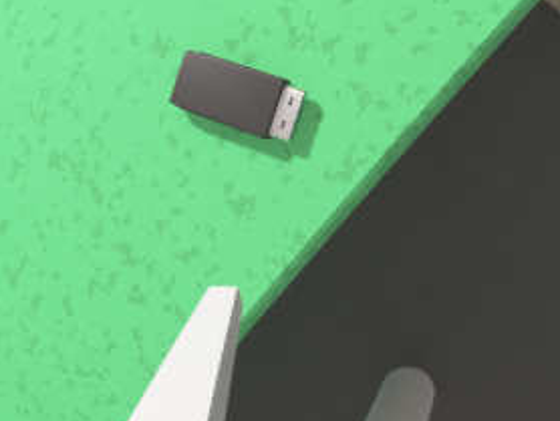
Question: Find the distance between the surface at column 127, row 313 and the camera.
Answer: Around 9.8 inches

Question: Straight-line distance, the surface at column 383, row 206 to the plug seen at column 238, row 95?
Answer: Around 31.5 inches

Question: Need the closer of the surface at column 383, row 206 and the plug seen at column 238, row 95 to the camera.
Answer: The plug seen at column 238, row 95

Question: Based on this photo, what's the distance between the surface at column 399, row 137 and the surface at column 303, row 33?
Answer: Around 2.0 inches

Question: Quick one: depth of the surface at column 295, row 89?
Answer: Around 8.3 inches

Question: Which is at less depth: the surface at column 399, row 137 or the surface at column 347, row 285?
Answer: The surface at column 399, row 137

